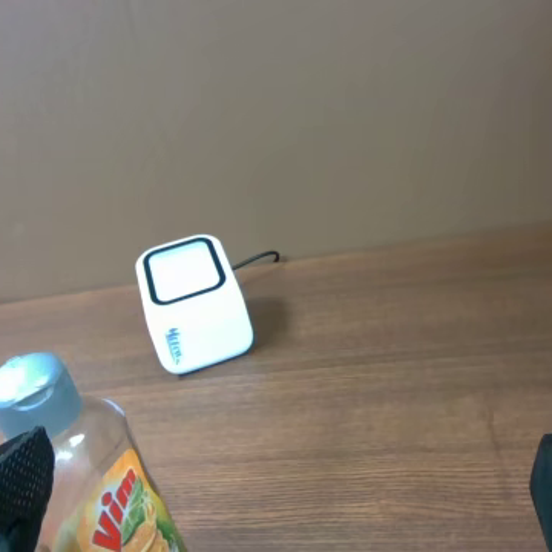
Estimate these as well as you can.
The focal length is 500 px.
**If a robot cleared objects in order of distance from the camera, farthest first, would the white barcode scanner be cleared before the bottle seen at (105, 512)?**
Yes.

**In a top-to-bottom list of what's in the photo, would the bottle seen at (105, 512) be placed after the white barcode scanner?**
Yes.

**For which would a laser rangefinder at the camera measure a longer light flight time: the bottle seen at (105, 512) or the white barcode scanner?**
The white barcode scanner.

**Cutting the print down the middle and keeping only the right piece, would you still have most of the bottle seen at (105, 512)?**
No.

